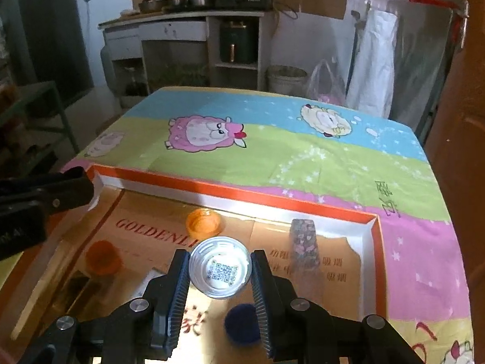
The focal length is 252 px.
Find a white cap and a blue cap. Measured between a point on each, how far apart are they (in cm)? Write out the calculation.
White cap: pixel (221, 271), depth ≈ 11.5 cm
Blue cap: pixel (242, 322), depth ≈ 15.2 cm
Gap in the image plane ≈ 5.2 cm
Depth gap = 15.2 − 11.5 = 3.7 cm
Total distance = √(gap in the image plane² + depth gap²) = √(5.2² + 3.7²) = 6.4 cm
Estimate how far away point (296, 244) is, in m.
0.19
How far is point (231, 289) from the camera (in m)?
0.11
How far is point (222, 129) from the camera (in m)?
0.36
